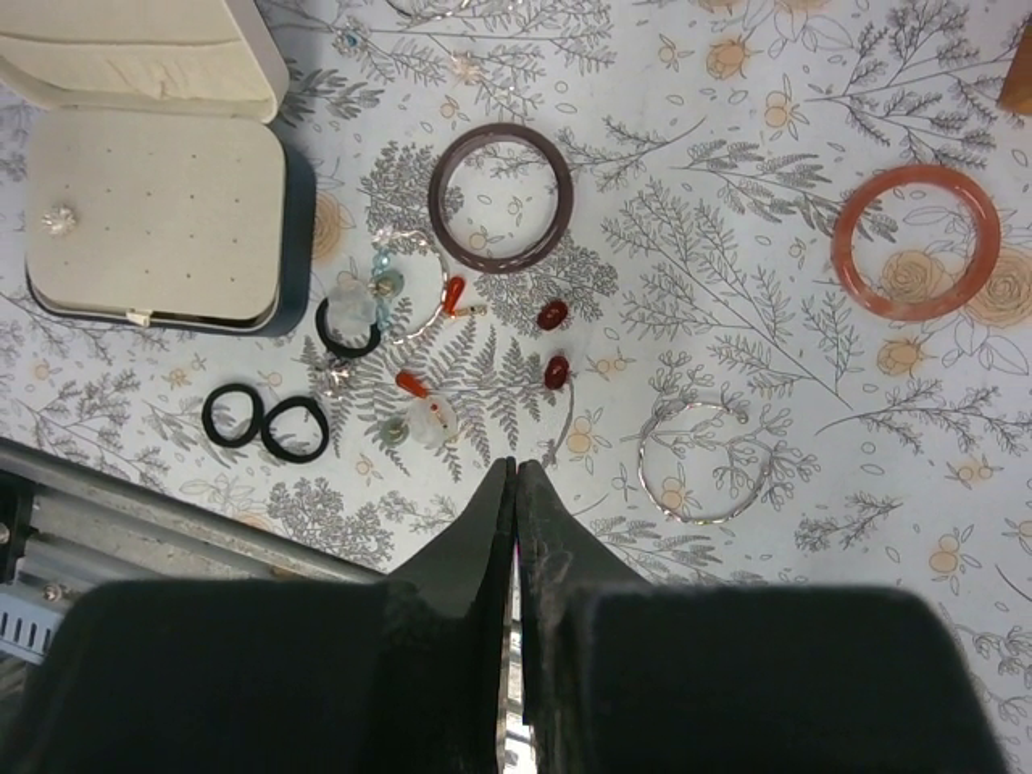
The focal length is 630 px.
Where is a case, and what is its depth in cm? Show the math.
Location: (191, 205)
Opposite edges: (29, 167), (310, 167)
Size in the image = 310 − 29 = 281 px
Physical size ≈ 15.6 cm
Depth = focal length × physical size / size in the image = 630 × 15.6 / 281 = 35.0 cm
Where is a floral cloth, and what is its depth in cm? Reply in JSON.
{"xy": [718, 128], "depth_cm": 31.9}
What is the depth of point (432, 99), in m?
0.341
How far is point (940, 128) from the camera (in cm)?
30.3
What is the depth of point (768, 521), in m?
0.331
